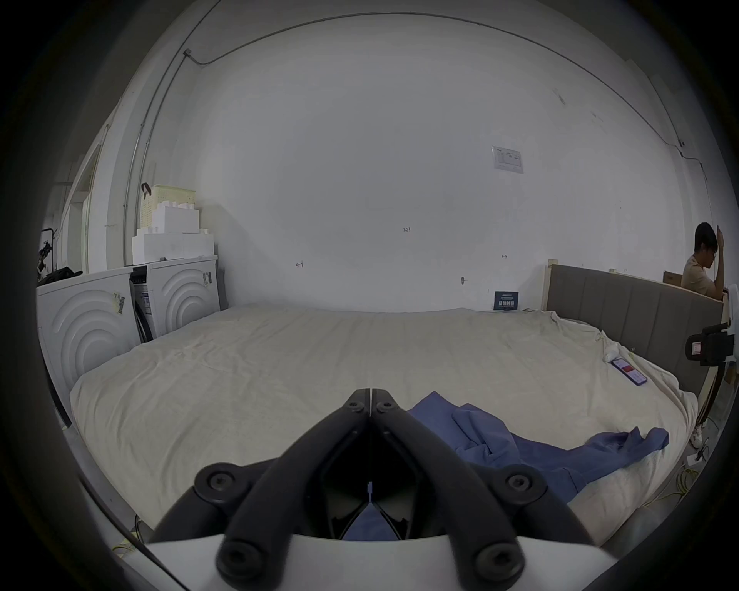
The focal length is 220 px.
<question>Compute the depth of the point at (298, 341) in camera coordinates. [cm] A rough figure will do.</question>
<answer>It's 76 cm away.</answer>
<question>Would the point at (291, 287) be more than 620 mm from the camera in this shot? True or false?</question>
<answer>True</answer>
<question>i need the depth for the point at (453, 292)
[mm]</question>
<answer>1222 mm.</answer>
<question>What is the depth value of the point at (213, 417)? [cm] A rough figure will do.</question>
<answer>Roughly 34 cm from the viewpoint.</answer>
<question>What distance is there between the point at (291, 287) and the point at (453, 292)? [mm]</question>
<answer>That's roughly 991 mm.</answer>
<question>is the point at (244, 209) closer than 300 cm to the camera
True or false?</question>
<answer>True</answer>
